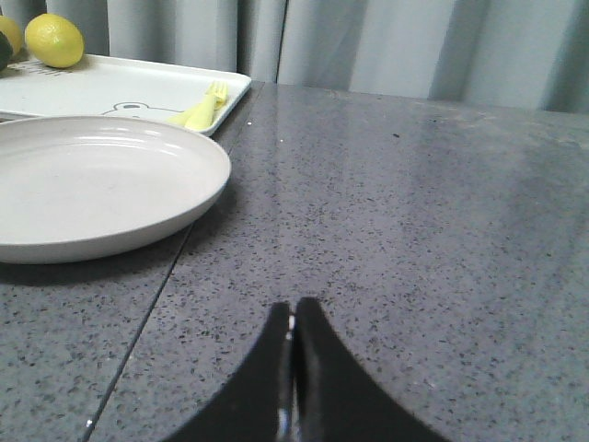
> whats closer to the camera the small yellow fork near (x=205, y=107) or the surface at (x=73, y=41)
The small yellow fork near (x=205, y=107).
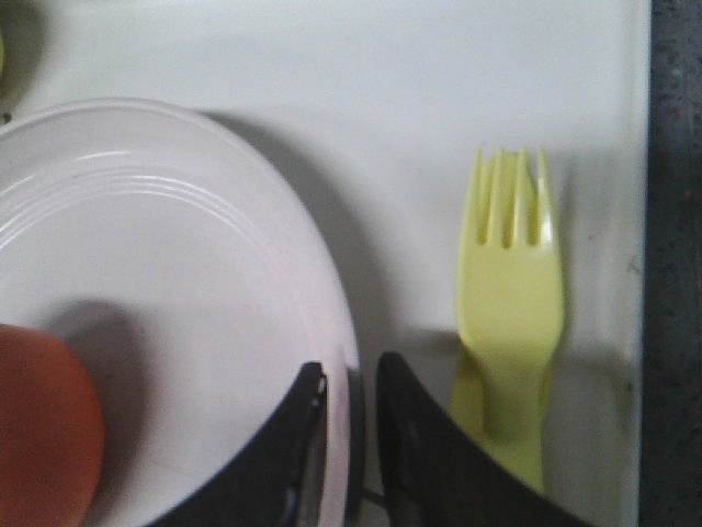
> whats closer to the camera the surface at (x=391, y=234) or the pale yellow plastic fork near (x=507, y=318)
The pale yellow plastic fork near (x=507, y=318).
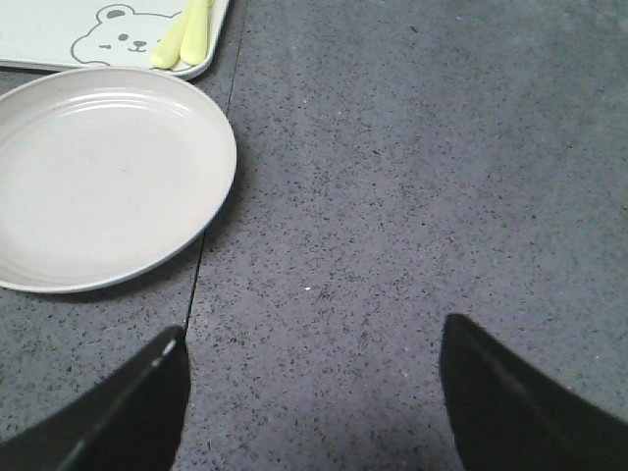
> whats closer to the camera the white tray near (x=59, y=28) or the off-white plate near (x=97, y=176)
The off-white plate.
